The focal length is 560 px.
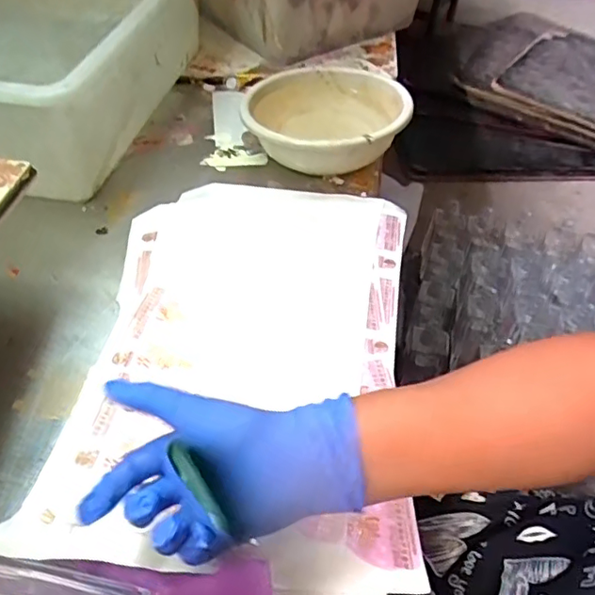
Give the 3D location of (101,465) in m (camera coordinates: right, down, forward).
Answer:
(-0.144, 0.123, 0.411)

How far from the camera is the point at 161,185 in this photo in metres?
0.626

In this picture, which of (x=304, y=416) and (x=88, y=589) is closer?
(x=88, y=589)

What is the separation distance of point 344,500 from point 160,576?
110mm

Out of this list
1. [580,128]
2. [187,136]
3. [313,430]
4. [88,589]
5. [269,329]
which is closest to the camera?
[88,589]

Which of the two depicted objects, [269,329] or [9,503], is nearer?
[9,503]

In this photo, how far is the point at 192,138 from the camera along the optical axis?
707 mm

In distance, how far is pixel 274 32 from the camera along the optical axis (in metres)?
0.780

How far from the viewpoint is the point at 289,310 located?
1.650ft

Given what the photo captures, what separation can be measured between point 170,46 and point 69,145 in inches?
10.77

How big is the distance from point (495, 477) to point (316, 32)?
0.678 meters

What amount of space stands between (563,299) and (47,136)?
917 mm

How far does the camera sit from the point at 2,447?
432mm

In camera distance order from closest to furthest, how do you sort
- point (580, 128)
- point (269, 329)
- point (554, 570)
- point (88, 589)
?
point (88, 589) → point (554, 570) → point (269, 329) → point (580, 128)

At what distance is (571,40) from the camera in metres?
2.003

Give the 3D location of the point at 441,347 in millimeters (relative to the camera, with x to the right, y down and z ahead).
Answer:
(240, 84, 939)

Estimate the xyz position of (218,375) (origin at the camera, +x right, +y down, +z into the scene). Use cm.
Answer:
(-6.5, 6.4, 46.0)

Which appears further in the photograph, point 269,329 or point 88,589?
point 269,329

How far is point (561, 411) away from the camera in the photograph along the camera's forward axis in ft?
1.021

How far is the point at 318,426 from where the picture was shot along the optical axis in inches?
12.22

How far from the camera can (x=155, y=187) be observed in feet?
2.050

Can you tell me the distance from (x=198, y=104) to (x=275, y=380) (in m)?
0.476

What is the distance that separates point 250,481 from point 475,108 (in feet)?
5.841
